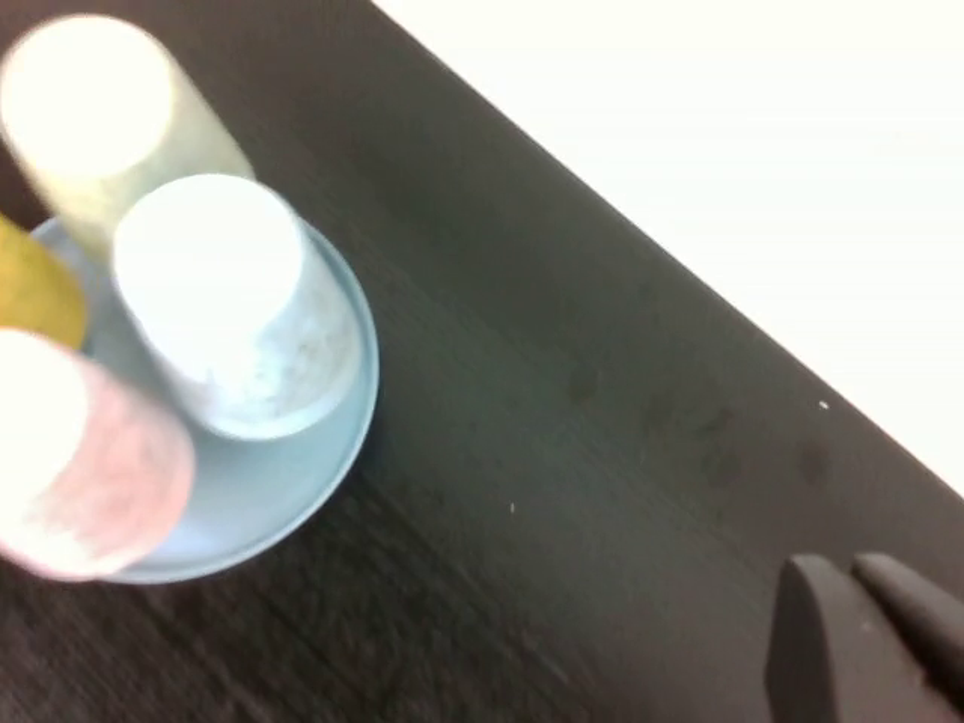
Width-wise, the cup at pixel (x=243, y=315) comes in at 7.0 cm.
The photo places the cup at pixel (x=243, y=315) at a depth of 31.5 cm.
